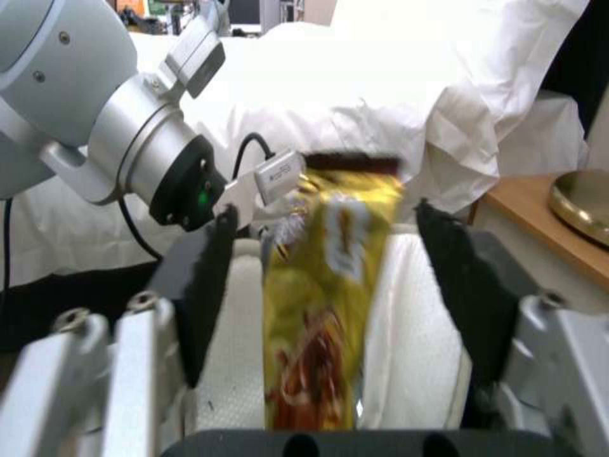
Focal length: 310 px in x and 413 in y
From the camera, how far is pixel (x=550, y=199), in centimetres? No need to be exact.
Roughly 51 cm.
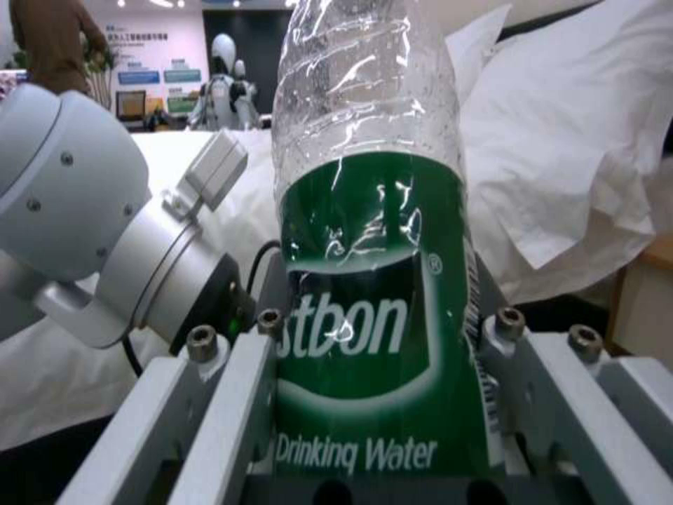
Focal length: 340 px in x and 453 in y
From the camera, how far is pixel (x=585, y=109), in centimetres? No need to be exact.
Roughly 79 cm.
